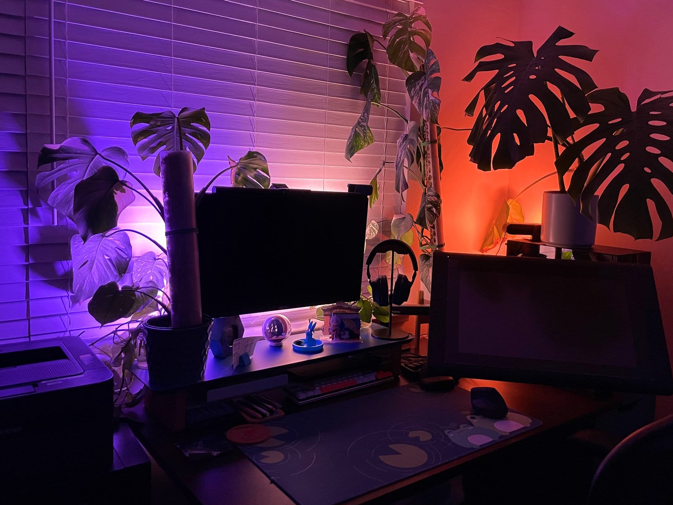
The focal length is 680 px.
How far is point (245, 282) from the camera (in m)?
1.673
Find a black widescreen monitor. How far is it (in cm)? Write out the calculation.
Pixel: (547, 322)
Endpoints: (432, 306), (663, 338)
Span in pixels = √((663 − 432)² + (338 − 306)²) = 233 px
Physical span ≈ 59.6 cm
Distance = focal length × physical span ÷ span in pixels = 680 × 59.6 ÷ 233 = 173.9 cm
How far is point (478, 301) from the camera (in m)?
1.755
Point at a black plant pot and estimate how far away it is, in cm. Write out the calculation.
Pixel: (175, 352)
Endpoints: (165, 390), (203, 315)
Span in pixels = √((203 − 165)² + (390 − 315)²) = 84 px
Physical span ≈ 18.6 cm
Distance = focal length × physical span ÷ span in pixels = 680 × 18.6 ÷ 84 = 150.6 cm
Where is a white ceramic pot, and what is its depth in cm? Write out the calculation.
Pixel: (567, 221)
Endpoints: (542, 198), (592, 244)
Span in pixels = √((592 − 542)² + (244 − 198)²) = 68 px
Physical span ≈ 20.3 cm
Distance = focal length × physical span ÷ span in pixels = 680 × 20.3 ÷ 68 = 203.0 cm
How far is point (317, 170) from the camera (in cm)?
207.6
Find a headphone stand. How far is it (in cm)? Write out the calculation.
Pixel: (389, 329)
Endpoints: (389, 339), (392, 251)
Span in pixels = √((392 − 389)² + (339 − 251)²) = 88 px
Physical span ≈ 24.8 cm
Distance = focal length × physical span ÷ span in pixels = 680 × 24.8 ÷ 88 = 191.6 cm
